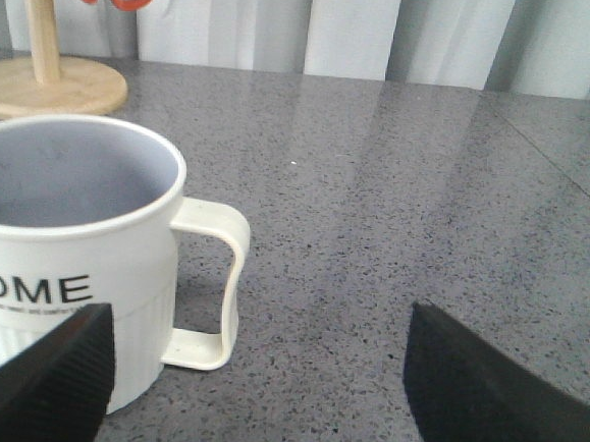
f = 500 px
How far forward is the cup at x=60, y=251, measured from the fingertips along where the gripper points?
about 3.6 cm
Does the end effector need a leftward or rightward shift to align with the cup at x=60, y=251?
left
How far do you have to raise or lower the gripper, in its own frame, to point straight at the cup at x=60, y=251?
1.1 cm up
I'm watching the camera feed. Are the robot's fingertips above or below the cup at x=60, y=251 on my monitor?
below
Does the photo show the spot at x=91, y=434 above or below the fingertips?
below
